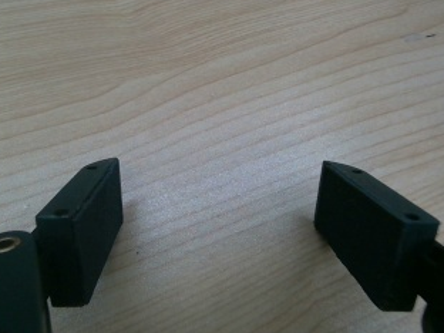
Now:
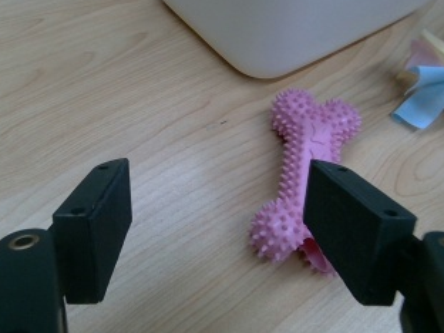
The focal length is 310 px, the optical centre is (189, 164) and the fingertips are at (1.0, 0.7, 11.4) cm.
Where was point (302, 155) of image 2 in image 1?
out of view
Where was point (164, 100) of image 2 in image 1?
[343, 0]
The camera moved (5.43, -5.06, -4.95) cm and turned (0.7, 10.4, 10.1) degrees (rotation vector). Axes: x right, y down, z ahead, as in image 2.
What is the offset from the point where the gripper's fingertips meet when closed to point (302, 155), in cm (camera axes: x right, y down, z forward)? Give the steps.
Match in image 1: out of view, so can't triangulate
Estimated depth ≈ 17.8 cm
Right of the camera = (x - centre x) × depth / focal length = (302 - 189) × 17.8 / 310 = 6.5 cm
Down from the camera = (y - centre y) × depth / focal length = (155 - 164) × 17.8 / 310 = -0.5 cm
From the fingertips = (right, down, depth) - fingertips = (6.5, -0.5, 17.8) - (1.0, 0.7, 11.4) = (5.5, -1.2, 6.4) cm
Between the fingers? no
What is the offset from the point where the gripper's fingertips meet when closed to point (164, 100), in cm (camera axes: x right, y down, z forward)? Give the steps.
Match in image 1: (343, 0)
Lens distortion: small
With the camera's turn undone = (343, 0) rotated by (-0.7, -10.4, -10.1) degrees = (250, -4)
Disparity in y = -4 - 100 = -104 px
Pixels from centre = -4 - 164 = -168 px
Depth = (focal length × move down - pixels from centre × move ahead) / disparity = (310 × (-5.06) - (-168) × (-4.95)) / (-104) = (-1568.6 - 831.6) / (-104) = -2400.2 / (-104) = 23.1 cm
Right of the camera = (x - centre x) × depth / focal length = (164 - 189) × 23.1 / 310 = -1.9 cm
Down from the camera = (y - centre y) × depth / focal length = (100 - 164) × 23.1 / 310 = -4.8 cm
From the fingertips = (right, down, depth) - fingertips = (-1.9, -4.8, 23.1) - (1.0, 0.7, 11.4) = (-2.9, -5.5, 11.7) cm
Between the fingers? no
